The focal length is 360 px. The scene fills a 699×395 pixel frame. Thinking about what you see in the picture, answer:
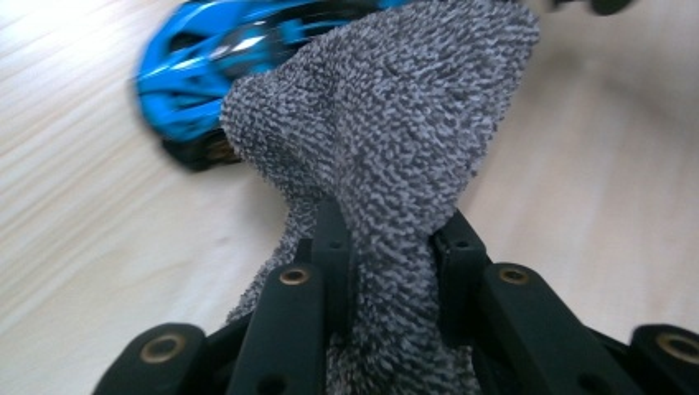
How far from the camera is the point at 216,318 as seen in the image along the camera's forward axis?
0.123m

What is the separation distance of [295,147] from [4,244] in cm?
11.2

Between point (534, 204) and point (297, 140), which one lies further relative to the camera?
point (534, 204)

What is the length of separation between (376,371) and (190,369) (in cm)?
3.6

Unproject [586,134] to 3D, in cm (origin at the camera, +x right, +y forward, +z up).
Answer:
(12.7, 19.1, 3.4)

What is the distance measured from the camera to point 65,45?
0.517ft

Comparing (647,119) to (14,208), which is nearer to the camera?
(14,208)

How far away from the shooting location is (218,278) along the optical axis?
0.129 m

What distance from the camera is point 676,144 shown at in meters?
0.200

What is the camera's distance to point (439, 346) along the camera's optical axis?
0.072 m

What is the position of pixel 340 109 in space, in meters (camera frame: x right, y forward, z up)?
(-0.002, 0.086, 0.021)

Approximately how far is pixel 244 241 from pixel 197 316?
1.21 inches

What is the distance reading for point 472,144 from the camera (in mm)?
78

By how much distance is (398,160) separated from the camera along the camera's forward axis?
7.5cm

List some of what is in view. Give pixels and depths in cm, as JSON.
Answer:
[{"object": "car", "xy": [193, 69], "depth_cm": 13.8}, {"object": "sock", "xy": [396, 140], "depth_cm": 7.7}]

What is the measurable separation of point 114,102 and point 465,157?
0.485 ft

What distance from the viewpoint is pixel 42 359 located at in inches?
4.34

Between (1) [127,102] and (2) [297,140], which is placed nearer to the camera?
(2) [297,140]
